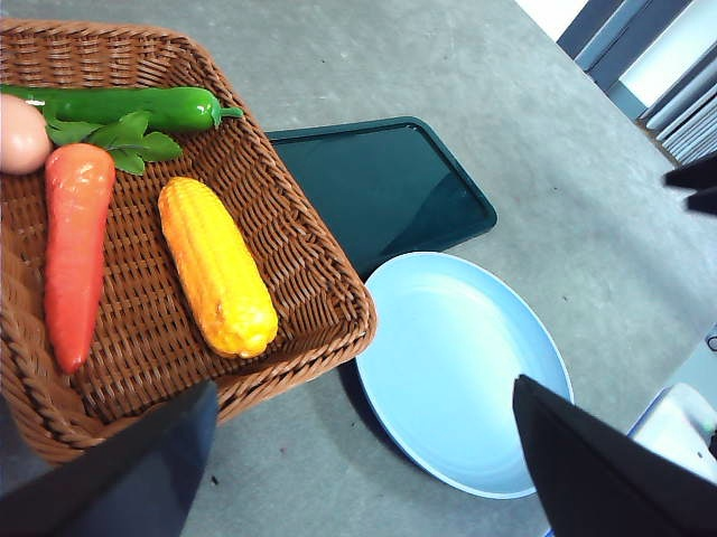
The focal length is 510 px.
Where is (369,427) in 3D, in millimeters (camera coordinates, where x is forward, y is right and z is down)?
(352, 1, 110)

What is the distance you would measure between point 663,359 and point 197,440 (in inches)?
22.68

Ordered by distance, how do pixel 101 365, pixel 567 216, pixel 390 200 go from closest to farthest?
pixel 101 365
pixel 390 200
pixel 567 216

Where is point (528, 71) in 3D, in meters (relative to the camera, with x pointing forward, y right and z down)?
(0.848, 0.267, -0.330)

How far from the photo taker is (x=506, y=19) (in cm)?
94.1

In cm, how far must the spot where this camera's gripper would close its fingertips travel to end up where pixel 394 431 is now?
23.2

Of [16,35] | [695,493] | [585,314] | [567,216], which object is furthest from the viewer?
[567,216]

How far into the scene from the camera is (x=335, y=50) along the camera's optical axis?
61.1 centimetres

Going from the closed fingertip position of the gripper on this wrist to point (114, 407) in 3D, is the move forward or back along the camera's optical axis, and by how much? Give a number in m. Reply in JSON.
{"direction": "forward", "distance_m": 0.152}

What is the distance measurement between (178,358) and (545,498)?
0.25 metres

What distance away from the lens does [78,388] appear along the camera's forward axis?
0.27 metres

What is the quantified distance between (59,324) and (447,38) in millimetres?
698

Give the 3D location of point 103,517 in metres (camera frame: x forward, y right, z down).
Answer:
(0.079, -0.041, 0.038)

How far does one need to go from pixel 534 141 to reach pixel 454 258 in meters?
0.35

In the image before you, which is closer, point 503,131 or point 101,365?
point 101,365

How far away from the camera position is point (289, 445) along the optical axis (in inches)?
12.61

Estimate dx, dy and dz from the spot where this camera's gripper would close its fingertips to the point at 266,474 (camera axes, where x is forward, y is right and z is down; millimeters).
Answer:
(181, -61, 93)

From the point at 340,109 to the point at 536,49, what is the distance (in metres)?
0.55

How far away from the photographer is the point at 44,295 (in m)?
0.28

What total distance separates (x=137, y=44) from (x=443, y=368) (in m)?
0.34

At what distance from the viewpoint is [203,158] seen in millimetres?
393

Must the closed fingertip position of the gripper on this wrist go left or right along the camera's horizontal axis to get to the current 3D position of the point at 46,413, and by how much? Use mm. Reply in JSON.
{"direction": "left", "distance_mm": 135}

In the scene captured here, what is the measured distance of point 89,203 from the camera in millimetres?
300

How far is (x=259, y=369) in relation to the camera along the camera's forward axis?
0.29m

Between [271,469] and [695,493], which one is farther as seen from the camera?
[271,469]

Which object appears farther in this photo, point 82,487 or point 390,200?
point 390,200

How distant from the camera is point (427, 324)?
42.7cm
